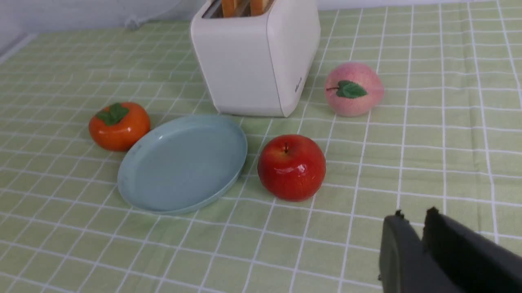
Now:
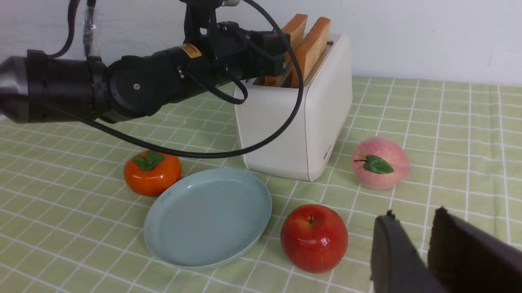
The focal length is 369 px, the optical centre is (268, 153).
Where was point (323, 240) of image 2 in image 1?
[300, 166]
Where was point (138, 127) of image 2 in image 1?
[101, 87]
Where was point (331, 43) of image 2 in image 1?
out of view
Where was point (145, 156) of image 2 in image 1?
[109, 111]
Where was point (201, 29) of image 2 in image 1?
moved
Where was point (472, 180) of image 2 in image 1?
[447, 96]
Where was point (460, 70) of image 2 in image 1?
out of view
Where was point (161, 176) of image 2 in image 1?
[129, 129]
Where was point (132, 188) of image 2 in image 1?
[100, 145]
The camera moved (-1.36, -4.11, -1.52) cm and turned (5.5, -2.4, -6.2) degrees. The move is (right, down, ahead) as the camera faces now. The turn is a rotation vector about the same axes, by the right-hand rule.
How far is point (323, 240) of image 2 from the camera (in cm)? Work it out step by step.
Match in image 1: (300, 166)
Lens distortion: small
Without the rotation = (300, 166) rotated by (-5.5, 2.4, 6.2) degrees = (312, 206)
Disparity in y = 206 - 240 = -34 px
Pixels from centre = 206 - 153 = 53 px
Depth = (focal length * move down - pixels from centre * move ahead) / disparity = (369 * (-4.11) - 53 * (-1.52)) / (-34) = (-1516.59 - (-80.56)) / (-34) = -1436.03 / (-34) = 42.2 cm
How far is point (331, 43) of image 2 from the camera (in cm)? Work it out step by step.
Match in image 1: out of view, so can't triangulate
Depth: about 56.8 cm
